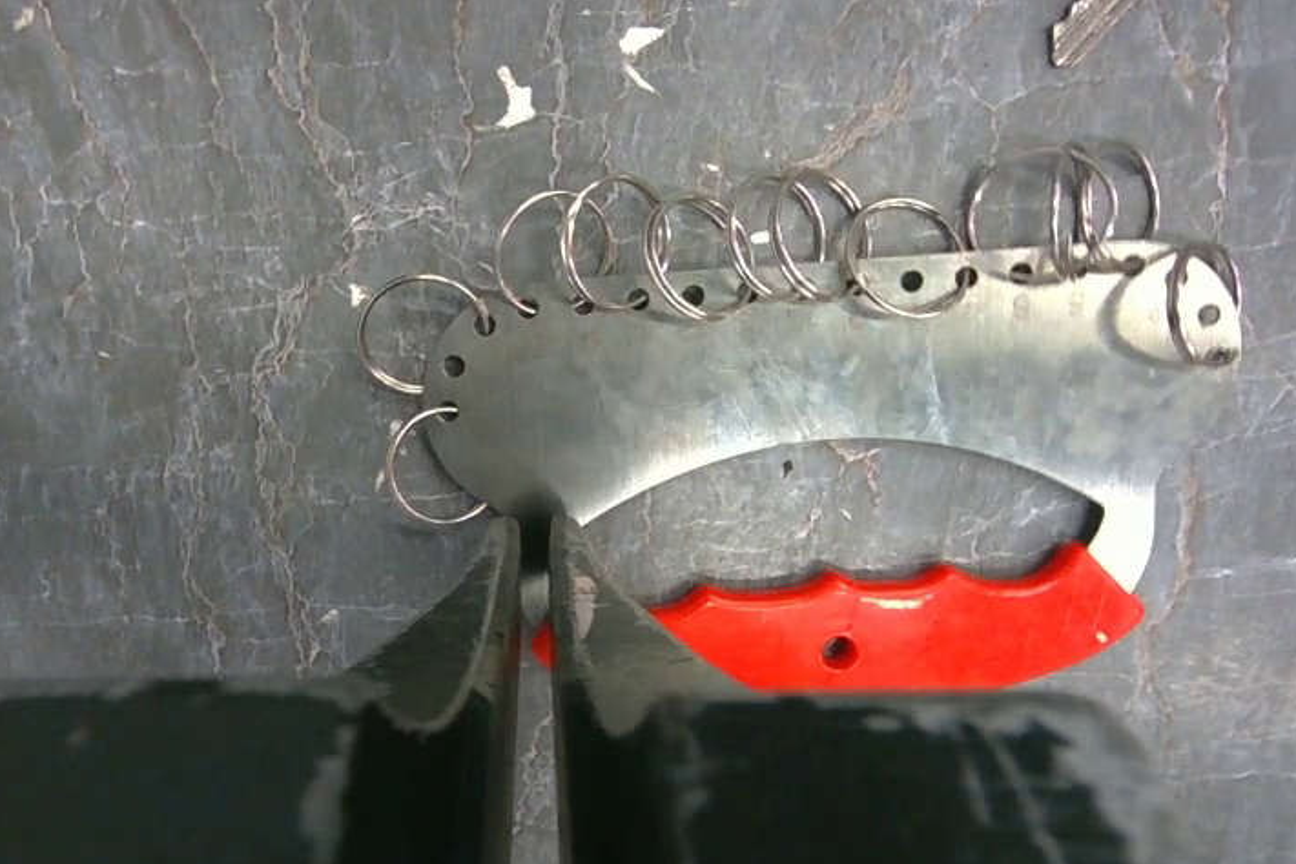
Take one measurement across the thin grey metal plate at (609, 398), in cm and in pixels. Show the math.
Physical size ≈ 14.8 cm
Opposite edges: (443, 334), (1209, 423)
Size in the image = √((1209 − 443)² + (423 − 334)²) = 771 px
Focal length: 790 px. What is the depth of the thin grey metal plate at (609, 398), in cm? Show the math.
Depth = focal length × physical size / size in the image = 790 × 14.8 / 771 = 15.2 cm
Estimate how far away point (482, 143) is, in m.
0.145
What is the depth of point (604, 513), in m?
0.154
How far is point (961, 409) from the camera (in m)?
0.150
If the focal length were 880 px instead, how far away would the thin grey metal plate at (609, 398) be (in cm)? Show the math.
Depth = focal length × physical size / size in the image = 880 × 14.8 / 771 = 16.9 cm
